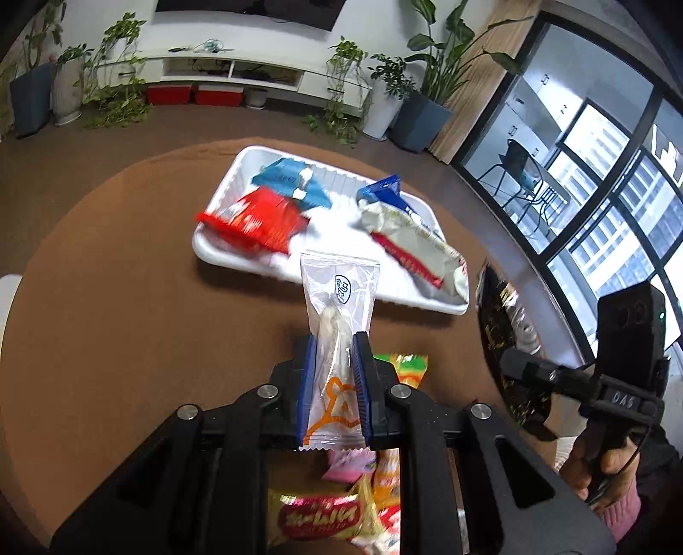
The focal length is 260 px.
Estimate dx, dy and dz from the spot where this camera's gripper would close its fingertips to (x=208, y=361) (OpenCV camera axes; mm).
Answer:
(-87, 23, 30)

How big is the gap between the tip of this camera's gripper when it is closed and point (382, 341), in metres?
0.108

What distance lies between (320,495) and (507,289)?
18.0cm

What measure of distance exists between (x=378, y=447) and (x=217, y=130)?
1.643m

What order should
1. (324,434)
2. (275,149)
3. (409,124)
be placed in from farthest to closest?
1. (409,124)
2. (275,149)
3. (324,434)

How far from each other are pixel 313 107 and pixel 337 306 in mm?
2312

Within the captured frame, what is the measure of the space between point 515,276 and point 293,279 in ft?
6.389

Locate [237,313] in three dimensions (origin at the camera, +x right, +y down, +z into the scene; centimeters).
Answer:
(-7.5, 2.8, 19.2)

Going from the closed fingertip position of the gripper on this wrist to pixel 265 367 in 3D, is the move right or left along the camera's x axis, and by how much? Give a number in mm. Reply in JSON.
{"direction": "left", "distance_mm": 49}

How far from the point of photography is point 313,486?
12.9 centimetres

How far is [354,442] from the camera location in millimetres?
86

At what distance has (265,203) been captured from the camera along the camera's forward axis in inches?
7.52

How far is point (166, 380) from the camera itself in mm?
140

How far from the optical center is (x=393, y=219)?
0.290 metres

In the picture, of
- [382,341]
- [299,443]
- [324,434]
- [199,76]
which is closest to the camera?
[299,443]

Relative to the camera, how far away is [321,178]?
0.330 m

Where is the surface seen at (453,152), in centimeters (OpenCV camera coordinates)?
(124.1, -129.5, 229.2)

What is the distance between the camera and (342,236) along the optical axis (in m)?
0.295

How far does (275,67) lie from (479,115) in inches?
74.55

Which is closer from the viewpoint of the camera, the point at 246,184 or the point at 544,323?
the point at 246,184

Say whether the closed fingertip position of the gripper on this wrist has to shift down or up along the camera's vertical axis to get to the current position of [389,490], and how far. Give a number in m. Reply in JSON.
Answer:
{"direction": "down", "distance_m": 0.109}

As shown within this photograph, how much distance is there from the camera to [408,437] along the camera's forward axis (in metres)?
0.059

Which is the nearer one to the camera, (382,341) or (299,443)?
(299,443)

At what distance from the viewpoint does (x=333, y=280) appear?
0.131m

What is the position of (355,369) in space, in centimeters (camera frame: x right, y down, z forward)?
(0.8, 3.5, 9.6)

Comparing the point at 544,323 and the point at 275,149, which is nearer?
the point at 275,149

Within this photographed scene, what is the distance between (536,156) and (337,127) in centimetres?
215.7
